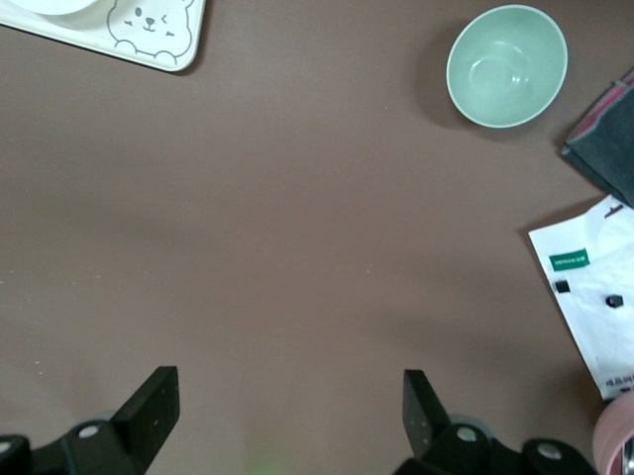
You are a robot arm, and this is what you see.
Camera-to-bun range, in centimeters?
Not found
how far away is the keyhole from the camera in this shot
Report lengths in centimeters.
Keyhole not found
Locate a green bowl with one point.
x=505, y=66
